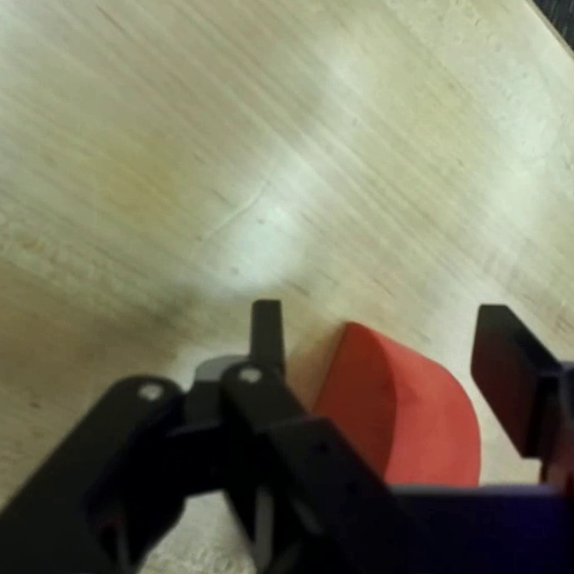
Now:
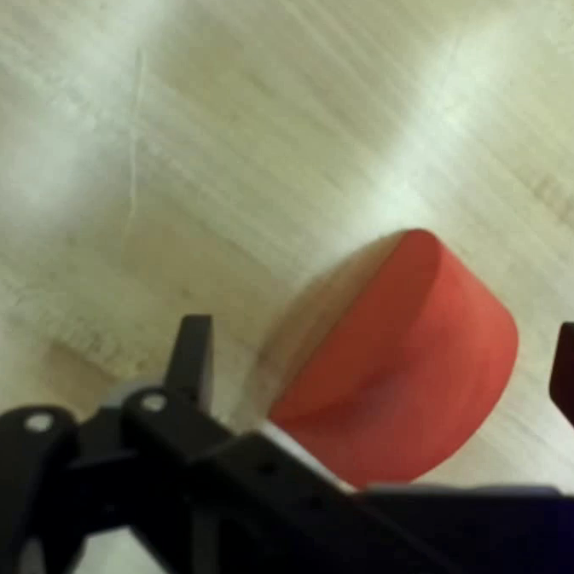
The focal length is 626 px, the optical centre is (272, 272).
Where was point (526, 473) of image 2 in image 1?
hidden
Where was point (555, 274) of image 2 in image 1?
hidden
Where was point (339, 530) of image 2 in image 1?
on the gripper
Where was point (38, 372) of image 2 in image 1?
hidden
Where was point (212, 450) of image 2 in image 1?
on the gripper
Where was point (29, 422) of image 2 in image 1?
on the gripper
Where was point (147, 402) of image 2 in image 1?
on the gripper
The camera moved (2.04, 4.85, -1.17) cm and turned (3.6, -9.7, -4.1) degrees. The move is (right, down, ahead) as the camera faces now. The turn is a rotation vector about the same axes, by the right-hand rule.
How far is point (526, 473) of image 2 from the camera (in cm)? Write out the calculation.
Match in image 1: hidden, so can't triangulate
Estimated depth ≈ 23.5 cm
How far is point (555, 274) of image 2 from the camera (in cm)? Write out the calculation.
Match in image 1: hidden, so can't triangulate
Estimated depth ≈ 23.6 cm
